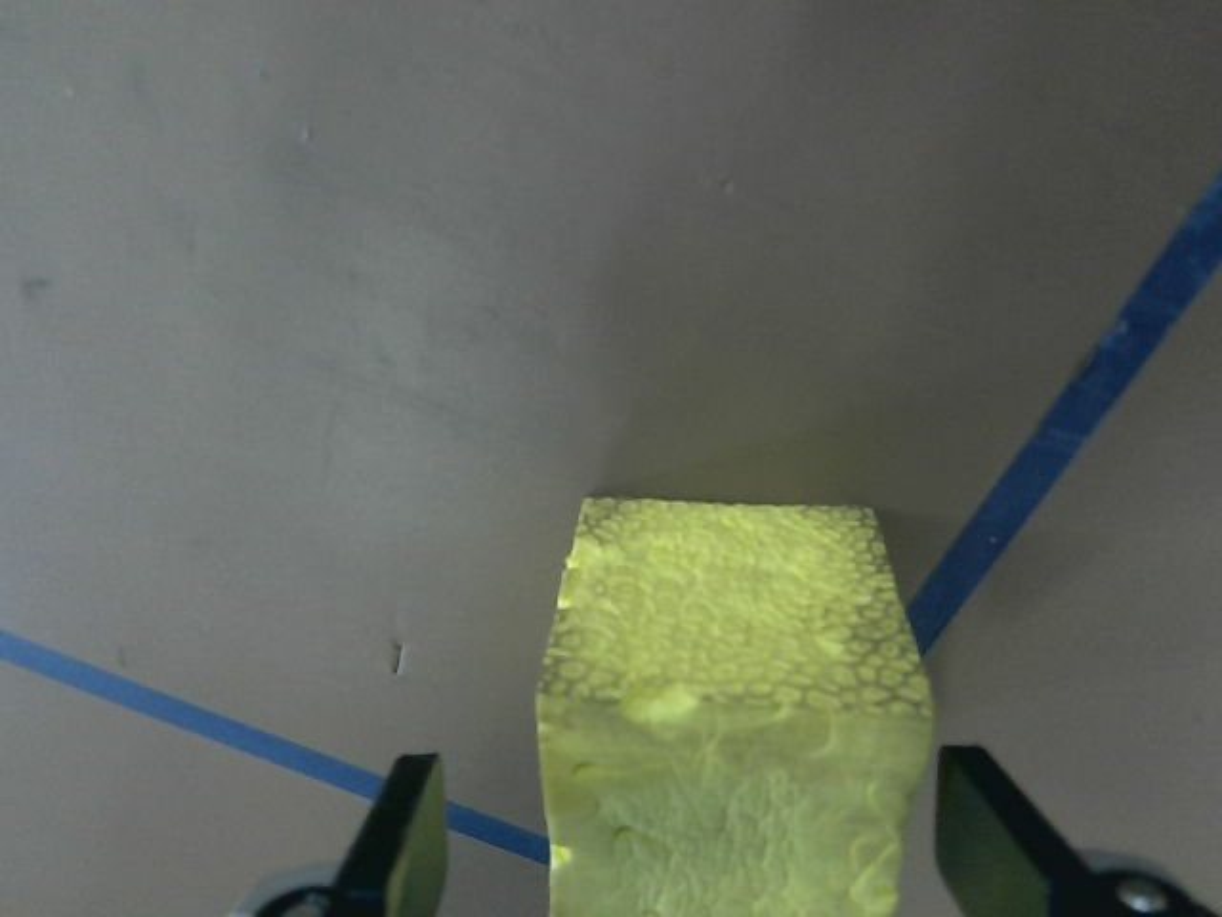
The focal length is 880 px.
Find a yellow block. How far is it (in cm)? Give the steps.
Pixel: (736, 715)
Opposite edges: (537, 707), (930, 707)
Span in the image = 930 - 537 = 393 px
True span: about 5.8 cm
Depth = focal length * true span / span in the image = 880 * 5.8 / 393 = 13.0 cm
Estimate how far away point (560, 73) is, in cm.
15.0
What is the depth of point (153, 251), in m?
0.17
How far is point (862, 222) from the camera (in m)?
0.15
